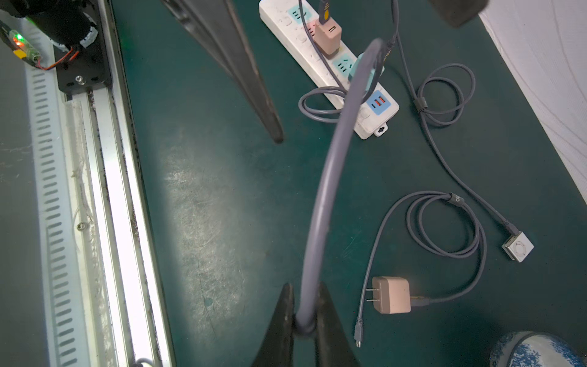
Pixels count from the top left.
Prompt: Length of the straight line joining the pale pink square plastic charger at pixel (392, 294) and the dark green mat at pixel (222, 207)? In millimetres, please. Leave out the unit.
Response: 272

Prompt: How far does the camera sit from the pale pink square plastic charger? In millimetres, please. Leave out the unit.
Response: 285

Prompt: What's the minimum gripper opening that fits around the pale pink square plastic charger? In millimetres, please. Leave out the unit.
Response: 49

